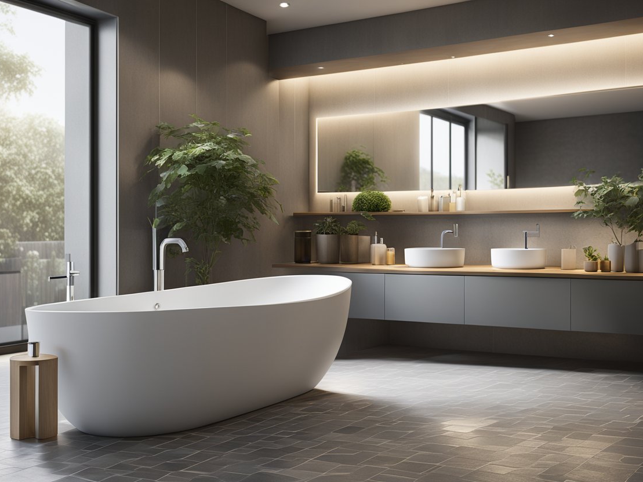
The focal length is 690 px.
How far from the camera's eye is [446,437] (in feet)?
10.8

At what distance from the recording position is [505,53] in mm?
5712

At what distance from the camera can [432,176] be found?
604 centimetres

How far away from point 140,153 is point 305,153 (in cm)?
208

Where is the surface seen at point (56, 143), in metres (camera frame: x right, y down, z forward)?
(-2.07, -0.76, 5.36)

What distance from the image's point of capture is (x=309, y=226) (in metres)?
6.58

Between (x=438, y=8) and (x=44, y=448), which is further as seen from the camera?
(x=438, y=8)

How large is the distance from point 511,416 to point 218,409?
5.10 feet

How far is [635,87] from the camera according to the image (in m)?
5.18

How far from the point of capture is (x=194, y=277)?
5359 mm

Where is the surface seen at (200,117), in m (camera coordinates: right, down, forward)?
(-0.96, -0.97, 5.43)

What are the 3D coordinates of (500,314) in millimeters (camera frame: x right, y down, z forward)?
(1299, 536, 5010)

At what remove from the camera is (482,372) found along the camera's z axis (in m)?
5.01

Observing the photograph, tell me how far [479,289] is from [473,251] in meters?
0.85

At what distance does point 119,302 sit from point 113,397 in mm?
895

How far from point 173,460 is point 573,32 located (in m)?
4.08

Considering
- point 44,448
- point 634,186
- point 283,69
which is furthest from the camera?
point 283,69

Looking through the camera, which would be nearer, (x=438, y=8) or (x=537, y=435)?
(x=537, y=435)

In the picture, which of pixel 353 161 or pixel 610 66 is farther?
pixel 353 161

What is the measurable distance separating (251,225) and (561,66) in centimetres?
276

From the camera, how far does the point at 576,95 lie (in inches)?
213

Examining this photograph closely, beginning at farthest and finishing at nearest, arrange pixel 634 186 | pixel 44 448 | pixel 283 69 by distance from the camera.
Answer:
pixel 283 69
pixel 634 186
pixel 44 448

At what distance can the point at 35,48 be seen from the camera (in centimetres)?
512
